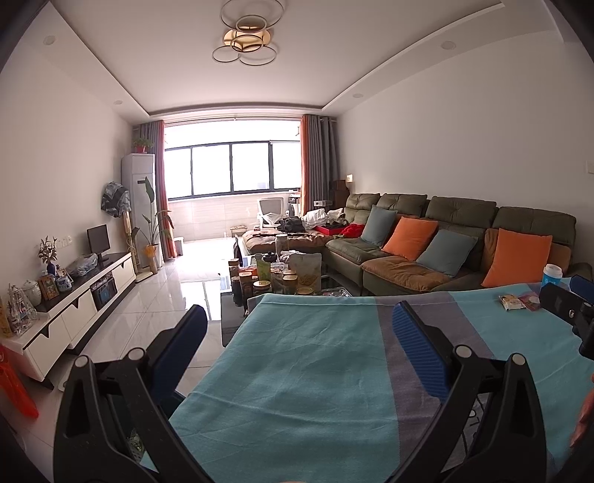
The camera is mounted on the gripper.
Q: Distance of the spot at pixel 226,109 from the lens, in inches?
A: 114.4 in
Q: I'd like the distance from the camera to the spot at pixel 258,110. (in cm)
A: 317.4 cm
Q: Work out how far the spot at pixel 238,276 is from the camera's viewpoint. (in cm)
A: 120.4 cm
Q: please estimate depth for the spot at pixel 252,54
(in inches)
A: 62.5 in
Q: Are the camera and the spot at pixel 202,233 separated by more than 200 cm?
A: yes
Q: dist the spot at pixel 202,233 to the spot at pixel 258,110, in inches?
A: 104.0 in
